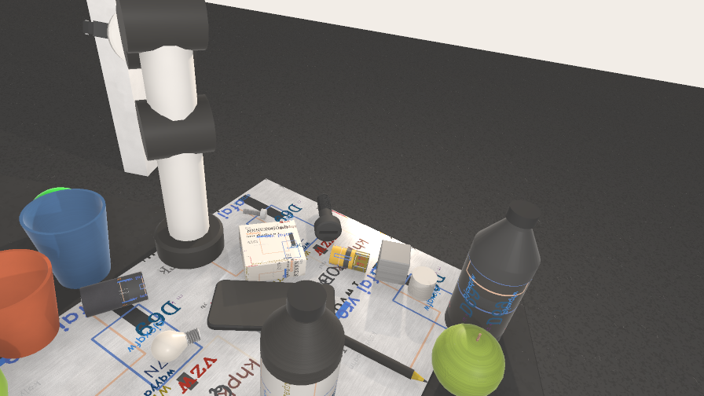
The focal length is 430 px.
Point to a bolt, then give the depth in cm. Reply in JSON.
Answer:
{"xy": [326, 221], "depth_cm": 59.1}

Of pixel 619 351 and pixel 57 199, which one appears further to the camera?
pixel 619 351

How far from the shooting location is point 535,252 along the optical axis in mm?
435

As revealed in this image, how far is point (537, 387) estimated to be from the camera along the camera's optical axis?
47.2 cm

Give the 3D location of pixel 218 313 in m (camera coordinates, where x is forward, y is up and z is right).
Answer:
(0.484, -0.130, -0.150)

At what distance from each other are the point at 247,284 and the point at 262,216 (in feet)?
0.426

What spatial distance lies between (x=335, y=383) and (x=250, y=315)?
0.514ft

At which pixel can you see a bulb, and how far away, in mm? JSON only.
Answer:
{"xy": [172, 344], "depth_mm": 427}

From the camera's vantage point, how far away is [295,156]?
2.410 m

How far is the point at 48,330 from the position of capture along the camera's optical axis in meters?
0.430

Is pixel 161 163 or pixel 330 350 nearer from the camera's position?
pixel 330 350

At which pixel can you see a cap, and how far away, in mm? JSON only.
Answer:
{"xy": [422, 283], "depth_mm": 531}

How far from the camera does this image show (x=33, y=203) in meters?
0.470

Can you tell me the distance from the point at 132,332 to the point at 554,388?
56.19 inches

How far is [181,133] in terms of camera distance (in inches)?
17.34

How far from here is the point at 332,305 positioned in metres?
0.514

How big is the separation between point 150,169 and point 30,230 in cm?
180.1

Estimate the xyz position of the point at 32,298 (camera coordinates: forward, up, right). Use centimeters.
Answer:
(39.0, -9.1, -28.8)

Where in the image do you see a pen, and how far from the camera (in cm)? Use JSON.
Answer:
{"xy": [383, 359], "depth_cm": 46.2}

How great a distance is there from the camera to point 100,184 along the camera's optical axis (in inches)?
78.97

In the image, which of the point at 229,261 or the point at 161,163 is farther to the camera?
the point at 229,261
